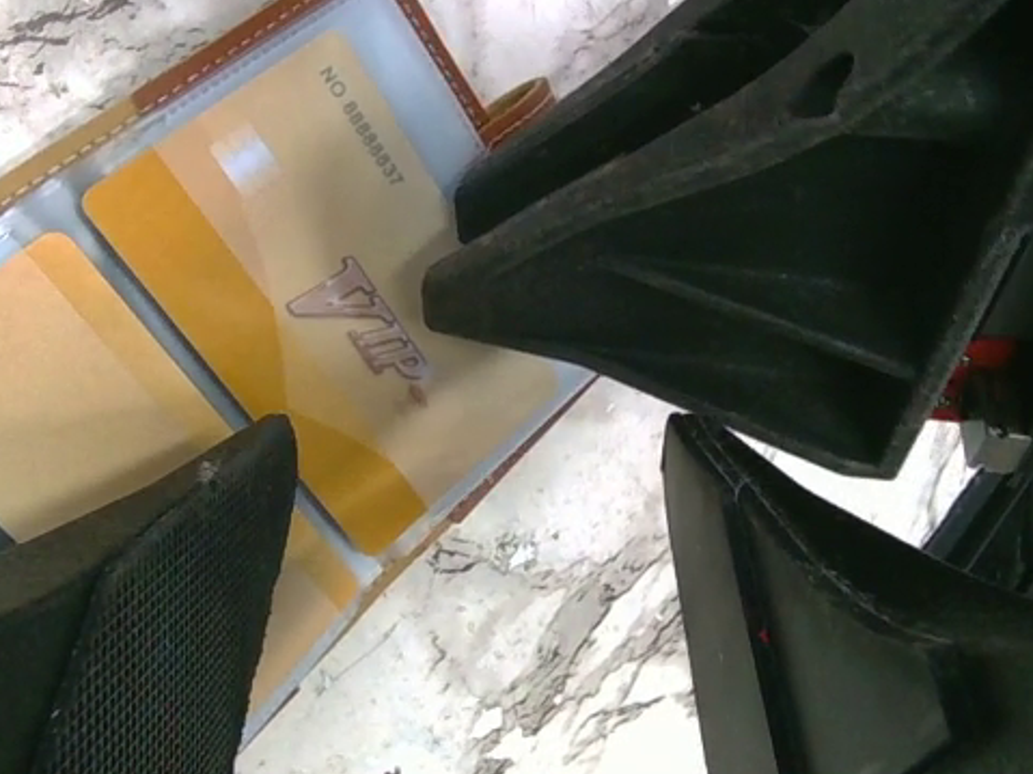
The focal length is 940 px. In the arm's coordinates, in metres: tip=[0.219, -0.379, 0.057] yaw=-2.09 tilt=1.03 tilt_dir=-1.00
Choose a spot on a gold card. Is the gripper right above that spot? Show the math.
Gold card: at (270, 218)
Where the gripper would land: (370, 414)
Gap right in the picture ~ -0.019 m
Gap up in the picture ~ 0.036 m
Picture right, in the arm's axes = (cos(yaw), sin(yaw)) = (cos(-2.09), sin(-2.09)) = (-0.496, -0.868)
Picture up, in the arm's axes = (-sin(yaw), cos(yaw)) = (0.868, -0.496)
Move = gap right * picture right + gap up * picture up = -0.019 * (-0.496, -0.868) + 0.036 * (0.868, -0.496) = (0.041, -0.001) m
New position = tip + move = (0.219, -0.379) + (0.041, -0.001) = (0.260, -0.380) m
Distance to move = sqrt(0.041**2 + (-0.001)**2) = 0.041 m
Lined up (within 0.02 m)? 0.041 >= 0.02, so no
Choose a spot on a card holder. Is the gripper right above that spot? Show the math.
Card holder: at (162, 294)
Where the gripper would land: (370, 414)
Gap right in the picture ~ -0.038 m
Gap up in the picture ~ 0.023 m
Picture right, in the arm's axes = (cos(yaw), sin(yaw)) = (cos(-2.09), sin(-2.09)) = (-0.496, -0.868)
Picture up, in the arm's axes = (-sin(yaw), cos(yaw)) = (0.868, -0.496)
Move = gap right * picture right + gap up * picture up = -0.038 * (-0.496, -0.868) + 0.023 * (0.868, -0.496) = (0.039, 0.022) m
New position = tip + move = (0.219, -0.379) + (0.039, 0.022) = (0.258, -0.357) m
Distance to move = sqrt(0.039**2 + 0.022**2) = 0.045 m
Lined up (within 0.02 m)? 0.045 >= 0.02, so no
